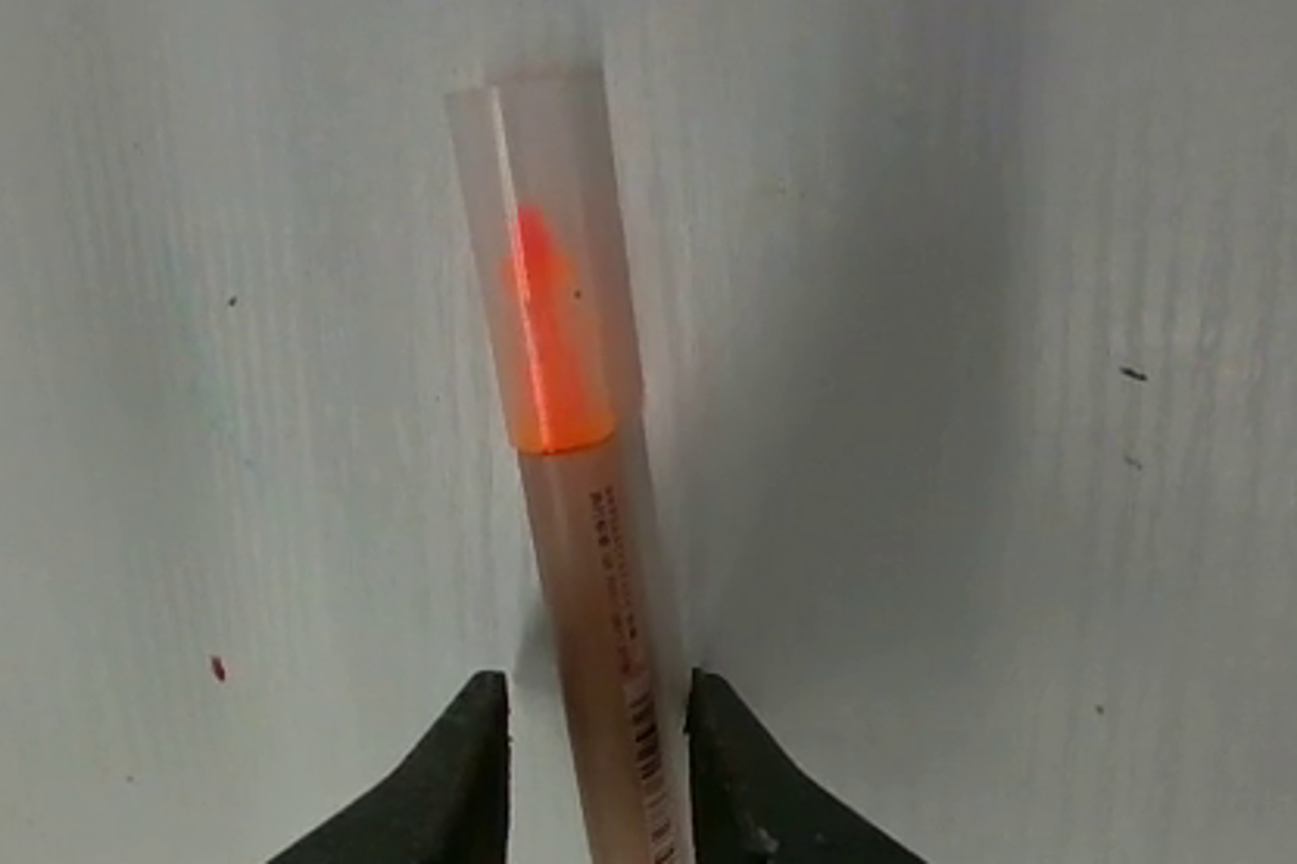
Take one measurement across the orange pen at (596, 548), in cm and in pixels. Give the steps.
True span ≈ 1.5 cm
Edge pixels: (537, 557), (660, 539)
Span in pixels = √((660 − 537)² + (557 − 539)²) = 124 px
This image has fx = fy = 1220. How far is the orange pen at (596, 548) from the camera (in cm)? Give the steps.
Depth = focal length × true span / span in pixels = 1220 × 1.5 / 124 = 14.8 cm
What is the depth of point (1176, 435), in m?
0.126
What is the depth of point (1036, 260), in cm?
12.4
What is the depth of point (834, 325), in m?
0.131
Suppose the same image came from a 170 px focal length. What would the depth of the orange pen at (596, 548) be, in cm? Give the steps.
Depth = focal length × true span / span in pixels = 170 × 1.5 / 124 = 2.1 cm
